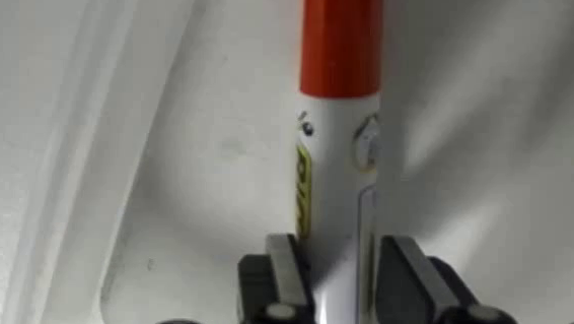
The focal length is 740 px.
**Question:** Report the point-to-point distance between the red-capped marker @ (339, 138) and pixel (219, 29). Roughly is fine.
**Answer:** 38 millimeters.

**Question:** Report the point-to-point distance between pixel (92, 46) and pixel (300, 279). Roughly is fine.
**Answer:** 72 millimeters.

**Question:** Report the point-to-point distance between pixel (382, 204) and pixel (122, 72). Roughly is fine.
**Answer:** 70 millimeters.

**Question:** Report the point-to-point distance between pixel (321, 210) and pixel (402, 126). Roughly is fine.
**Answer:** 32 millimeters.

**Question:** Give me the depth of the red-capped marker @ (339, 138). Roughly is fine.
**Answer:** 156 millimeters.

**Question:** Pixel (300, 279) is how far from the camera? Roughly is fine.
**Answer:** 145 millimeters.

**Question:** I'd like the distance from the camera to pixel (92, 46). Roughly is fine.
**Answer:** 169 millimeters.

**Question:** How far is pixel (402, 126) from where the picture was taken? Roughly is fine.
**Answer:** 177 millimeters.

